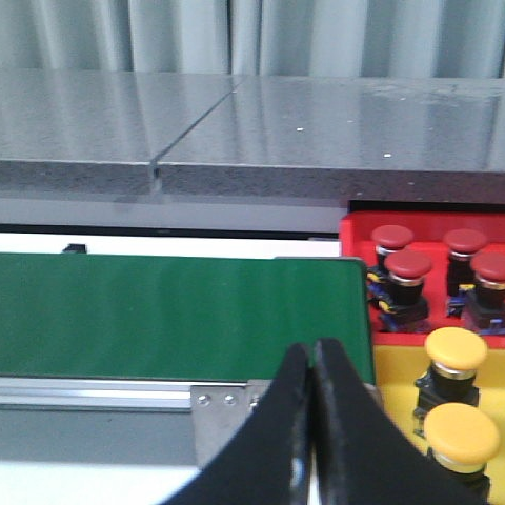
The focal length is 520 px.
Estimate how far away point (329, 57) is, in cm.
115.7
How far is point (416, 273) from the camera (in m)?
0.408
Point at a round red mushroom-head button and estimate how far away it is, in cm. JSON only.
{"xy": [497, 267], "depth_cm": 41.0}
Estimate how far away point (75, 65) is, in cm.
119.2
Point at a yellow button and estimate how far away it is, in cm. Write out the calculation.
Position in the image: (457, 347)
Endpoints: (425, 348), (486, 348)
Size in the image = 486 - 425 = 61 px
Real size ≈ 3.7 cm
Depth = focal length * real size / size in the image = 520 * 3.7 / 61 = 31.5 cm
